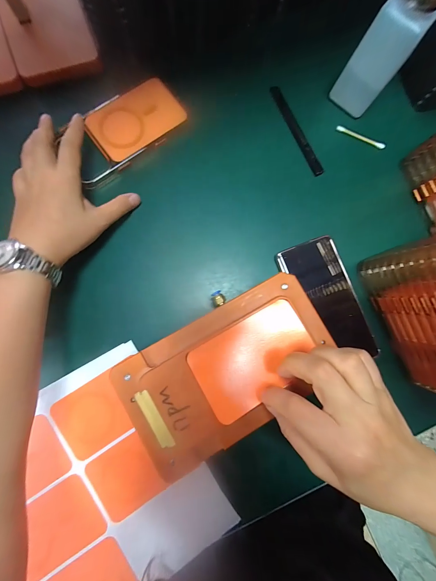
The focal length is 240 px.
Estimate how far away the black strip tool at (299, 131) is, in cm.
32.7
